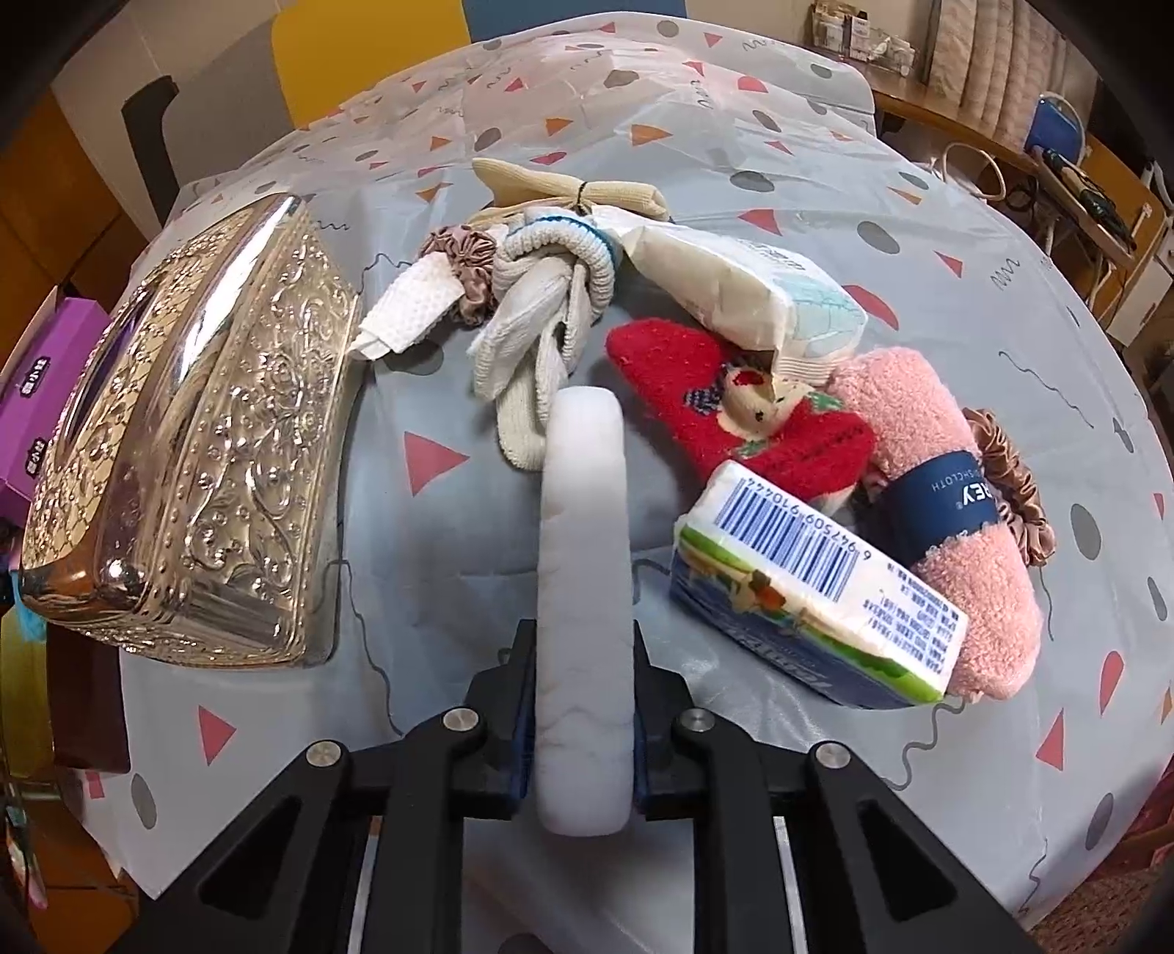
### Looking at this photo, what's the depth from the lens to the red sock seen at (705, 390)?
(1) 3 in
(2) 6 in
2

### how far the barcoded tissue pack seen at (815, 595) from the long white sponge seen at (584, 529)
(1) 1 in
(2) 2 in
2

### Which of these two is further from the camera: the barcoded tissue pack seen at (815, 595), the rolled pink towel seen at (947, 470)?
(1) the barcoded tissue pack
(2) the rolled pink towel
2

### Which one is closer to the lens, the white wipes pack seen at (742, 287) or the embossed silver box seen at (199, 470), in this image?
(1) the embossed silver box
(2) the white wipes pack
1

